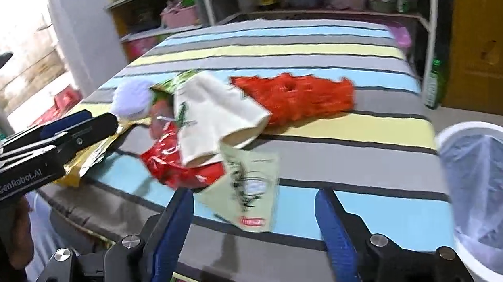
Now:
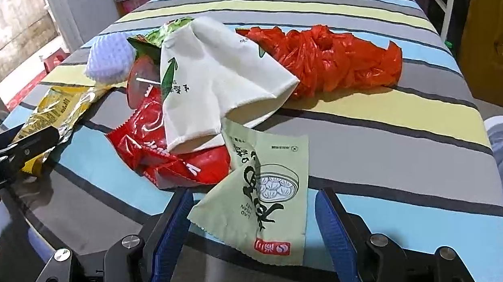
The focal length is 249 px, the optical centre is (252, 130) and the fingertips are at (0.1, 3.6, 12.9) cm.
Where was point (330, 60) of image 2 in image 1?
[293, 97]
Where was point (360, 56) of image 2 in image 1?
[317, 92]
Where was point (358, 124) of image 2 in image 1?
[318, 141]
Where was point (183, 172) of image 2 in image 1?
[194, 180]
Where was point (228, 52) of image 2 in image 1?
[221, 96]
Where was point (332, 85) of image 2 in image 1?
[298, 115]
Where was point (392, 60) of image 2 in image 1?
[344, 91]
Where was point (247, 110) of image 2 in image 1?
[236, 136]
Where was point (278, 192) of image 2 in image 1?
[257, 189]
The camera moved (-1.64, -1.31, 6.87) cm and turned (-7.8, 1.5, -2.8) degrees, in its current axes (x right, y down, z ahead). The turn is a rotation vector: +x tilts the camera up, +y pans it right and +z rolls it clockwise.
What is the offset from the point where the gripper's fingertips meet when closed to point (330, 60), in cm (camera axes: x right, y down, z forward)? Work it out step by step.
In image 1: (293, 97)
Lens distortion: too large to triangulate
Depth ≈ 15.2 cm
Right of the camera ≈ 5.1 cm
Down from the camera ≈ -4.5 cm
Offset = (right, down, depth) - fingertips = (5.1, -4.5, 15.2) - (0.1, 3.6, 12.9) = (5.0, -8.1, 2.3) cm
Between the fingers? no
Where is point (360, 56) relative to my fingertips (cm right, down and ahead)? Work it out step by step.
In image 1: (317, 92)
Lens distortion: too large to triangulate
Depth ≈ 15.5 cm
Right of the camera ≈ 7.4 cm
Down from the camera ≈ -5.1 cm
Offset = (right, down, depth) - fingertips = (7.4, -5.1, 15.5) - (0.1, 3.6, 12.9) = (7.3, -8.7, 2.6) cm
Between the fingers? no
